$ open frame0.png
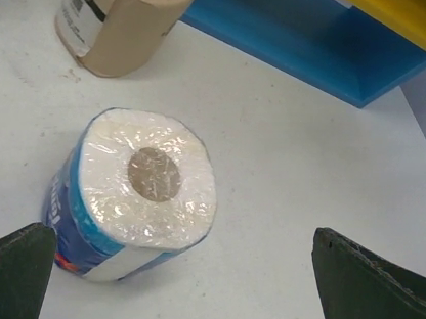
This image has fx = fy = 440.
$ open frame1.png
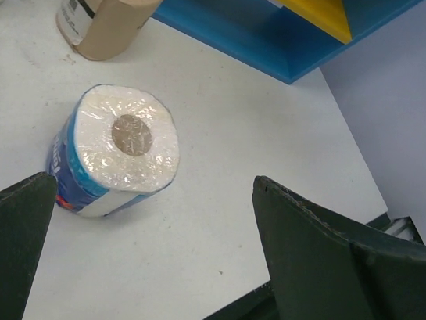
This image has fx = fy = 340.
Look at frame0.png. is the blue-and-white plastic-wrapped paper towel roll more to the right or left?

left

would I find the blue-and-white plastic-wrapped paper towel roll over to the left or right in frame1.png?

left

